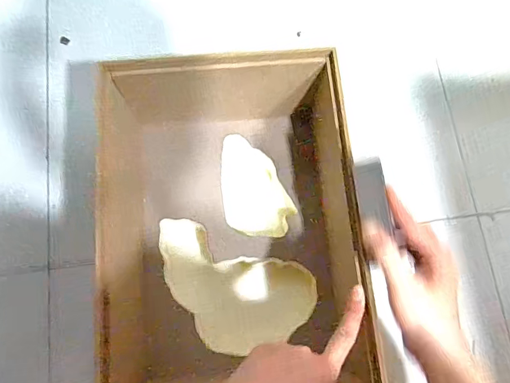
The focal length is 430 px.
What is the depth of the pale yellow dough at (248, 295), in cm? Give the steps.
Endpoints: (158, 242), (316, 305)
Physical size ~ 21.5 cm
Apparent size = sqrt((316 - 158)**2 + (305 - 242)**2) = 170 px
Depth = focal length * physical size / apparent size = 430 * 21.5 / 170 = 54.4 cm
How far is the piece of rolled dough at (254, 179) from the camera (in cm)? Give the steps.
Endpoints: (241, 135), (241, 233)
Physical size ~ 13.1 cm
Apparent size = 233 - 135 = 98 px
Depth = focal length * physical size / apparent size = 430 * 13.1 / 98 = 57.5 cm
